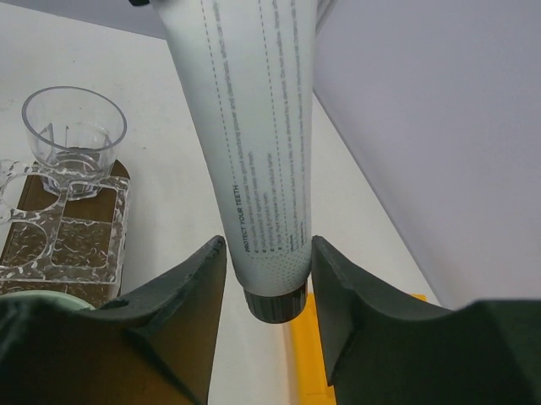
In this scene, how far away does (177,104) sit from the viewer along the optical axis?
54.8cm

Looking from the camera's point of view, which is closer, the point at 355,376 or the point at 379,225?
the point at 355,376

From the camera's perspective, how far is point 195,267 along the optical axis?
4.03 inches

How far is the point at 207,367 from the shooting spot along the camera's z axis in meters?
0.105

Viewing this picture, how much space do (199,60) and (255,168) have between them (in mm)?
32

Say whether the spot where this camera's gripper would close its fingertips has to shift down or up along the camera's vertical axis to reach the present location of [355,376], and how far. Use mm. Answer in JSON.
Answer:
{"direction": "down", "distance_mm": 22}

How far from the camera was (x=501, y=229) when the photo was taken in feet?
1.658

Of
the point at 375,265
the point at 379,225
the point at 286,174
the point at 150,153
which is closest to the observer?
the point at 286,174

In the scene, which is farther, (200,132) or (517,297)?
(517,297)

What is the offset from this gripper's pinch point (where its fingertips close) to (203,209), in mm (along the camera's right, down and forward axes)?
(-92, -11, 299)

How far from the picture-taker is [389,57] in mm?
655

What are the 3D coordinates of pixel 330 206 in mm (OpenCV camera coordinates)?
(102, 2, 574)

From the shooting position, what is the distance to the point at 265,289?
0.123 m

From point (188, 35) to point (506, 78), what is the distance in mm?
578

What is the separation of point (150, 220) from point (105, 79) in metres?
0.262

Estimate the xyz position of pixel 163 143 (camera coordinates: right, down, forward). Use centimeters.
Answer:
(-16.0, -9.0, 48.4)

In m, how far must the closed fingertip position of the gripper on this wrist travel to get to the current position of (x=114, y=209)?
0.205

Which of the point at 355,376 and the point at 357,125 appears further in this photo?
the point at 357,125

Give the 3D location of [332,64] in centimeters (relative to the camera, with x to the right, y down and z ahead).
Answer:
(14.5, -33.5, 78.0)

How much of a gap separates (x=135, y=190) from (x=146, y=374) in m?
0.391

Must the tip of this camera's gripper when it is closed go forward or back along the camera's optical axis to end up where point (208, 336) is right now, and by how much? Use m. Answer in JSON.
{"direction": "back", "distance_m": 0.043}

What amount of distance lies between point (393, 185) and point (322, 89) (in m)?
0.314

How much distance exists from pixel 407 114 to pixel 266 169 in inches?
24.24

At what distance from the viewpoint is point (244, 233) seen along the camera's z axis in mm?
109

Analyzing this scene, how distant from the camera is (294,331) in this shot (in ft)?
1.232

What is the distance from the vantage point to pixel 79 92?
320 millimetres

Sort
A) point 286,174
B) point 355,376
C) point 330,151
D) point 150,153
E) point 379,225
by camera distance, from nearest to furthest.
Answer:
point 355,376 < point 286,174 < point 150,153 < point 379,225 < point 330,151
